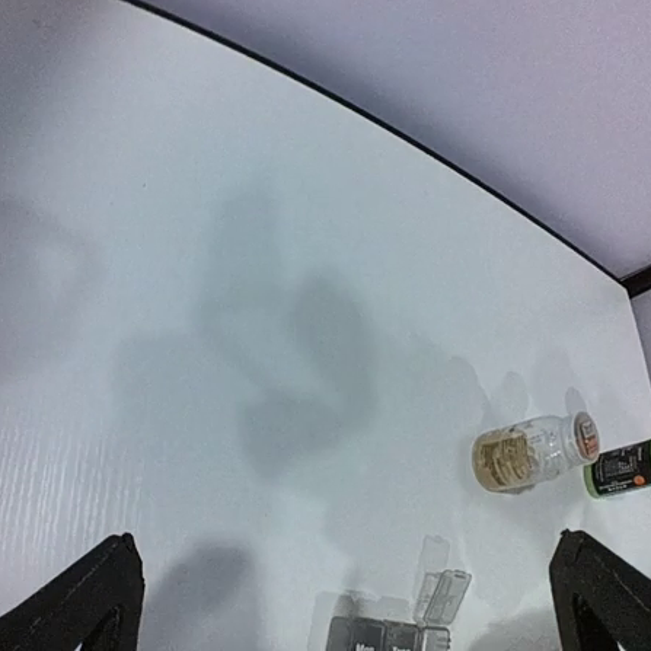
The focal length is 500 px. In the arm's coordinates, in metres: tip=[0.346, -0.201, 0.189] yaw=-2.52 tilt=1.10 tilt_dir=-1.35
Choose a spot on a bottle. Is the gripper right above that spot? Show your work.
Bottle: at (526, 453)
Where the gripper would land: (127, 559)
Offset right in the picture ≈ 0.256 m
Offset up in the picture ≈ 0.076 m
Picture right, in the arm's axes = (cos(yaw), sin(yaw)) = (cos(-2.52), sin(-2.52)) = (-0.813, -0.582)
Picture up, in the arm's axes = (-sin(yaw), cos(yaw)) = (0.582, -0.813)
Move = offset right * picture right + offset up * picture up = 0.256 * (-0.813, -0.582) + 0.076 * (0.582, -0.813) = (-0.164, -0.211) m
Target = tip + move = (0.346, -0.201) + (-0.164, -0.211) = (0.182, -0.412) m
Distance to move = sqrt((-0.164)^2 + (-0.211)^2) = 0.267 m
Lined up (within 0.02 m)? 0.267 >= 0.02, so no
